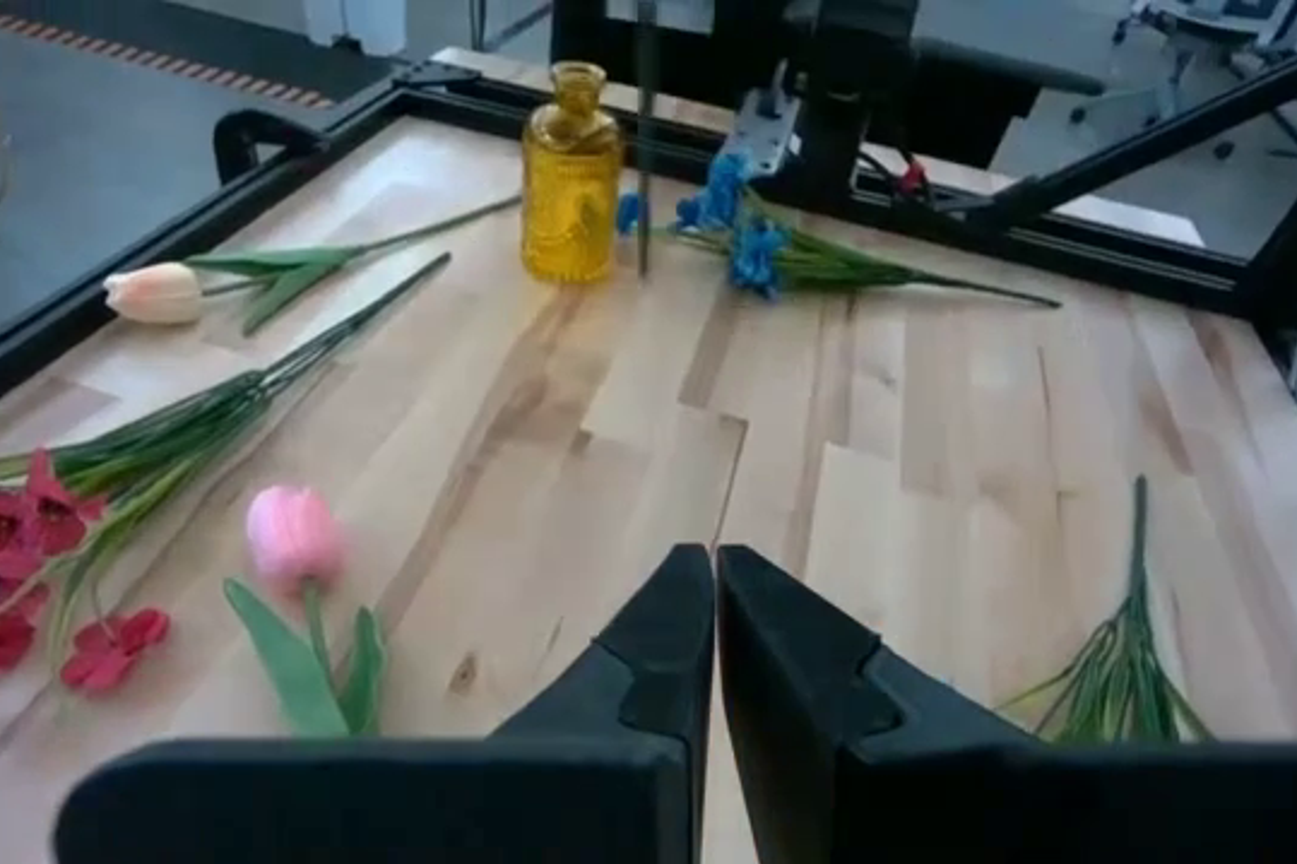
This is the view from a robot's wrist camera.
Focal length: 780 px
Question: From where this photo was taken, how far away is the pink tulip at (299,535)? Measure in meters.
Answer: ~0.314 m.

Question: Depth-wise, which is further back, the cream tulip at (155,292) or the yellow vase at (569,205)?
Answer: The yellow vase.

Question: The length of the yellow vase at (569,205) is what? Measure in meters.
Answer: ~0.133 m.

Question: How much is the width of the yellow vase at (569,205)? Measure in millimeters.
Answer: ~62 mm.

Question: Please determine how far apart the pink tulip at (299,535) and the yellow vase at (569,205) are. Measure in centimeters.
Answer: ~27.0 cm.

